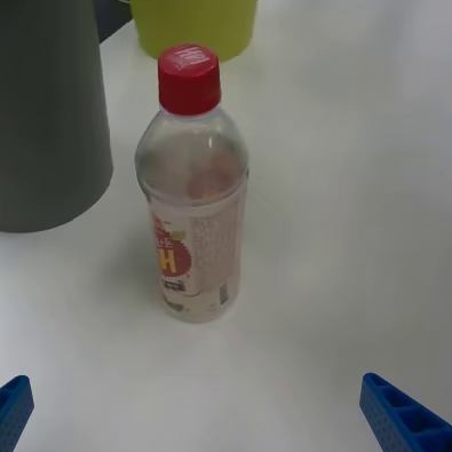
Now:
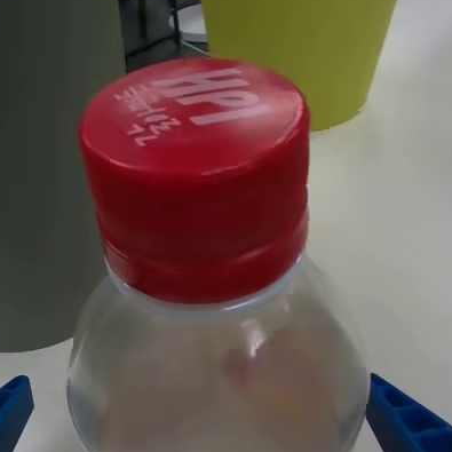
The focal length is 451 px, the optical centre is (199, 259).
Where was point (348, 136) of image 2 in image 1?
[242, 65]
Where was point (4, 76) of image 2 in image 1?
[53, 43]
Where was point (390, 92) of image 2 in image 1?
[269, 28]
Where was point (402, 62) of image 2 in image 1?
[276, 3]
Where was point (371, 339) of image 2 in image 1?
[268, 189]
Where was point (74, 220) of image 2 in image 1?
[83, 130]
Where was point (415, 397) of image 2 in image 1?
[294, 215]
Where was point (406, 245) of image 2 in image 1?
[285, 134]
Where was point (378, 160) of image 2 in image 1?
[263, 80]
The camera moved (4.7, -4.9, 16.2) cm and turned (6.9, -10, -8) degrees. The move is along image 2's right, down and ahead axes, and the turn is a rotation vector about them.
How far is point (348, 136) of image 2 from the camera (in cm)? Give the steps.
In image 1: (242, 65)
Lens distortion: small
Corrected for the turn = (242, 65) rotated by (-6.9, 10, 8) degrees = (343, 134)
Shift in x = 343 − 348 = -5 px, too small to triangulate
Depth by eye ≈ 41.8 cm
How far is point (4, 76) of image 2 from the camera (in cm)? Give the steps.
In image 1: (53, 43)
Lens distortion: small
Corrected for the turn = (53, 43) rotated by (-6.9, 10, 8) degrees = (166, 101)
Shift in x = 166 − 4 = 162 px
Pixels from centre = 166 − 199 = -33 px
Depth = (focal length × move right − pixels from centre × move ahead) ÷ shift = (451 × 4.7 − (-33) × 16.2) ÷ 162 = (2119.7 − (-534.6)) ÷ 162 = 2654.3 ÷ 162 = 16.4 cm
